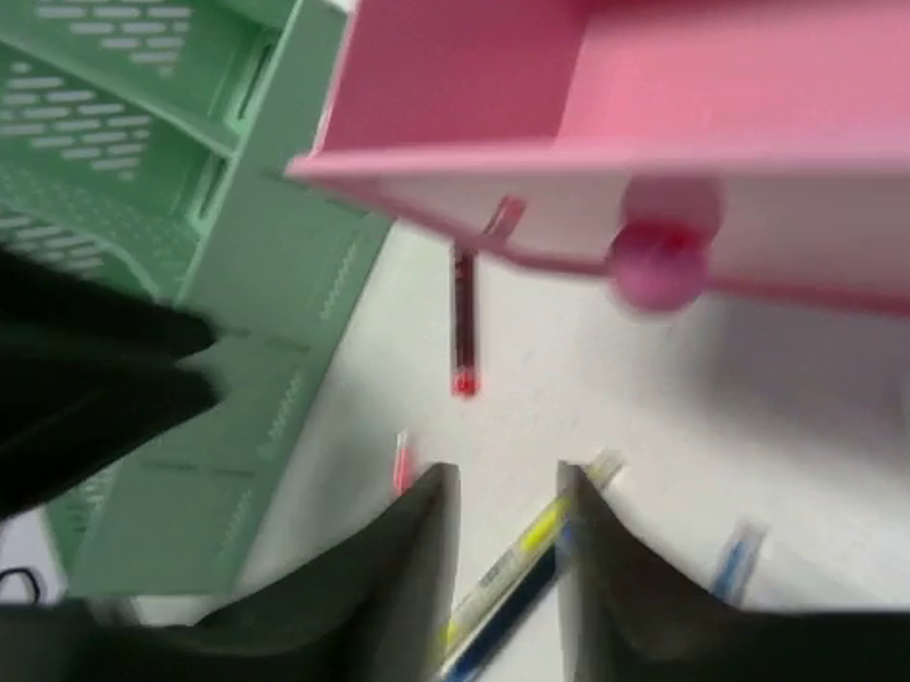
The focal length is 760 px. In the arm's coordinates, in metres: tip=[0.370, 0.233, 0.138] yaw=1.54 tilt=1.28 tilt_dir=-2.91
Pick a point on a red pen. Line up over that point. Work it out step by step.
Red pen: at (465, 319)
Going straight down, the gripper lands at: (766, 539)
Error right in the image ~ -0.133 m
Error up in the image ~ 0.108 m
Image right, in the arm's axes = (cos(yaw), sin(yaw)) = (cos(1.54), sin(1.54)) = (0.031, 1.000)
Image up, in the arm's axes = (-sin(yaw), cos(yaw)) = (-1.000, 0.031)
Move = error right * image right + error up * image up = -0.133 * (0.031, 1.000) + 0.108 * (-1.000, 0.031) = (-0.112, -0.130) m
Target = tip + move = (0.370, 0.233) + (-0.112, -0.130) = (0.258, 0.103) m
Distance to move = sqrt((-0.112)**2 + (-0.130)**2) = 0.172 m
Lined up already (within 0.02 m)? 0.172 >= 0.02, so no
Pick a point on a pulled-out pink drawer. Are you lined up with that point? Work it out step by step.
Pulled-out pink drawer: at (657, 95)
Going straight down, the gripper lands at: (766, 539)
Error right in the image ~ 0.019 m (as if seen from straight overhead; perspective puts the point's pixel left of the landing spot)
Error up in the image ~ 0.103 m
Image right, in the arm's axes = (cos(yaw), sin(yaw)) = (cos(1.54), sin(1.54)) = (0.031, 1.000)
Image up, in the arm's axes = (-sin(yaw), cos(yaw)) = (-1.000, 0.031)
Move = error right * image right + error up * image up = 0.019 * (0.031, 1.000) + 0.103 * (-1.000, 0.031) = (-0.102, 0.022) m
Target = tip + move = (0.370, 0.233) + (-0.102, 0.022) = (0.268, 0.255) m
Distance to move = sqrt((-0.102)**2 + 0.022**2) = 0.104 m
Lined up (within 0.02 m)? 0.104 >= 0.02, so no
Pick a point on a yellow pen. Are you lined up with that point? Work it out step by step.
Yellow pen: at (542, 533)
Going straight down, the gripper lands at: (766, 539)
Error right in the image ~ -0.090 m
Error up in the image ~ 0.008 m
Image right, in the arm's axes = (cos(yaw), sin(yaw)) = (cos(1.54), sin(1.54)) = (0.031, 1.000)
Image up, in the arm's axes = (-sin(yaw), cos(yaw)) = (-1.000, 0.031)
Move = error right * image right + error up * image up = -0.090 * (0.031, 1.000) + 0.008 * (-1.000, 0.031) = (-0.011, -0.090) m
Target = tip + move = (0.370, 0.233) + (-0.011, -0.090) = (0.359, 0.143) m
Distance to move = sqrt((-0.011)**2 + (-0.090)**2) = 0.091 m
Lined up (within 0.02 m)? 0.091 >= 0.02, so no
